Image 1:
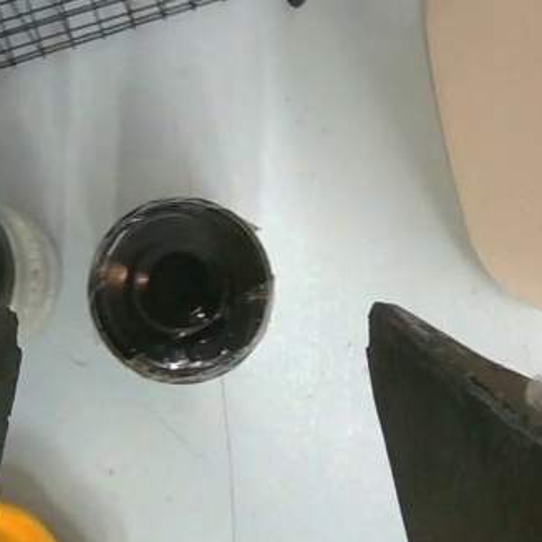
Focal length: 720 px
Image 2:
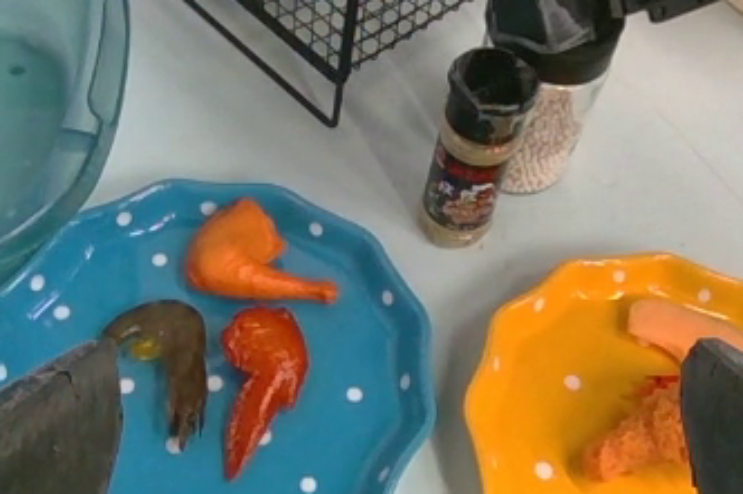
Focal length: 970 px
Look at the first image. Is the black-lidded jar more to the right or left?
Left.
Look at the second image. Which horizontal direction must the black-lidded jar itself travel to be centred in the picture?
Left.
